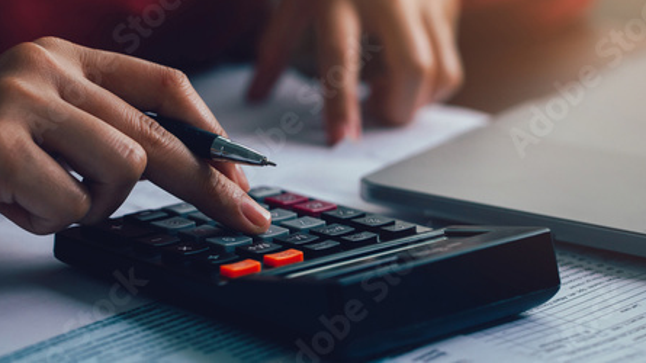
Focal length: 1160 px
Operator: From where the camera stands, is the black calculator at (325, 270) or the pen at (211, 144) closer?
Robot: The black calculator.
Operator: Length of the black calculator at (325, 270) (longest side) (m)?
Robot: 0.169 m.
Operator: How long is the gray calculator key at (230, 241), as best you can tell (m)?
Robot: 0.016 m.
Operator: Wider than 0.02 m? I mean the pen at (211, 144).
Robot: No.
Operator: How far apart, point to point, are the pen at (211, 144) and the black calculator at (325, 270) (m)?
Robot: 0.085 m.
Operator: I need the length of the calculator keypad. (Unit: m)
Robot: 0.123 m.
